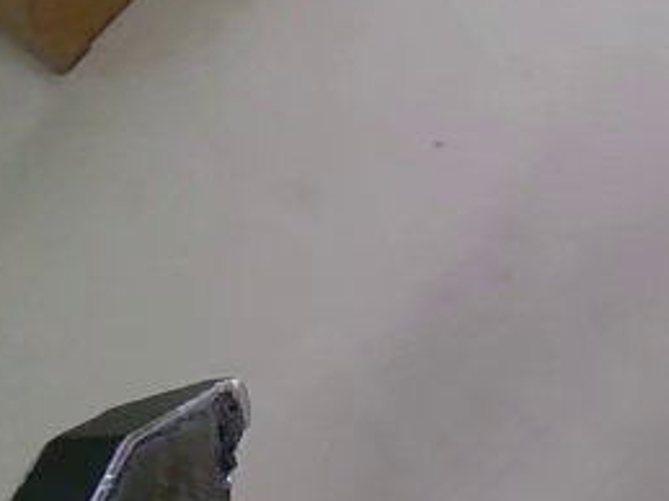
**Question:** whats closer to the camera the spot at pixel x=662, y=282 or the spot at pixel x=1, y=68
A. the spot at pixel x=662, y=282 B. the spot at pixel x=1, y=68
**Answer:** A. the spot at pixel x=662, y=282

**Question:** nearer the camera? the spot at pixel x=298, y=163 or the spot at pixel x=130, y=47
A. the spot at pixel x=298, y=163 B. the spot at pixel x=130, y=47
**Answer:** A. the spot at pixel x=298, y=163

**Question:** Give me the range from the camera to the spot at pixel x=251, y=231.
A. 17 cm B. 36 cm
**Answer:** A. 17 cm

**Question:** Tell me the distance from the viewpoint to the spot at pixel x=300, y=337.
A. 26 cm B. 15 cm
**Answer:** B. 15 cm

